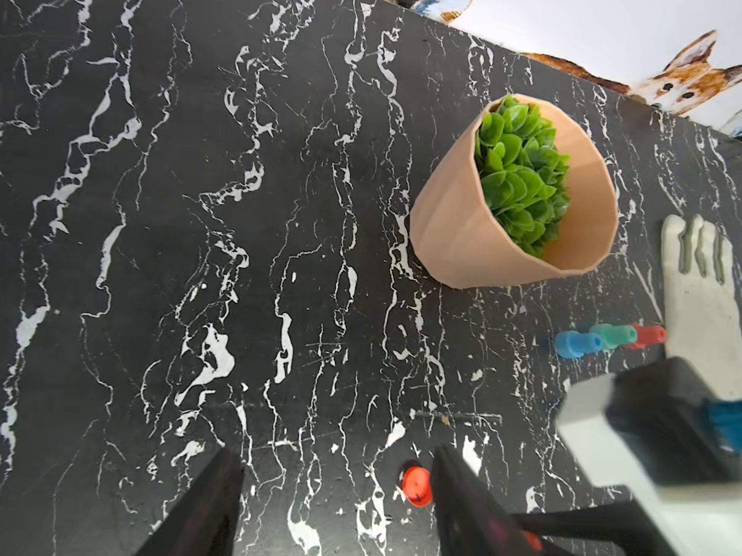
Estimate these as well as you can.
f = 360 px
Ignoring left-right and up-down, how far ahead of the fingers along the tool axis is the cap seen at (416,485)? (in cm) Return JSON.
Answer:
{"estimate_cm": 12.0}
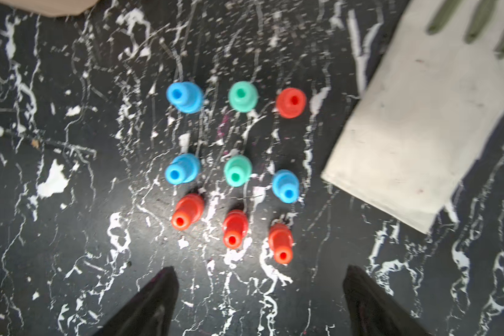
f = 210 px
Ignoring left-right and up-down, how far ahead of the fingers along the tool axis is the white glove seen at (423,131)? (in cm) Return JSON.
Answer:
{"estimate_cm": 13.8}
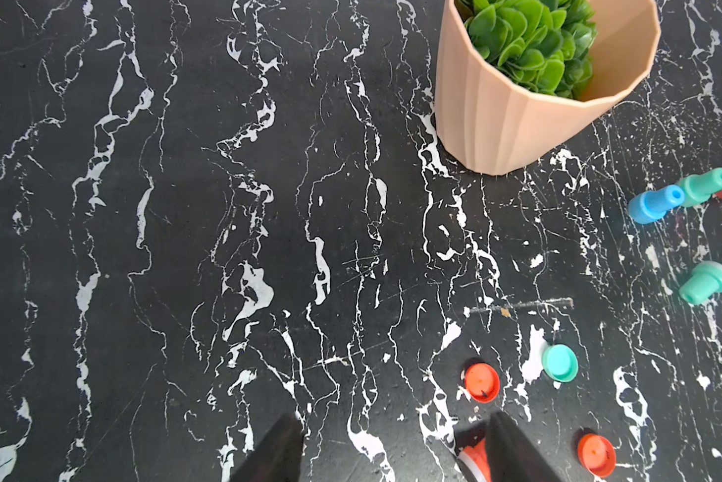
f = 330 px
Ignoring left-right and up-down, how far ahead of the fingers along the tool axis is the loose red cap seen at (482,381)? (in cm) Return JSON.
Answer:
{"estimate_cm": 12.3}
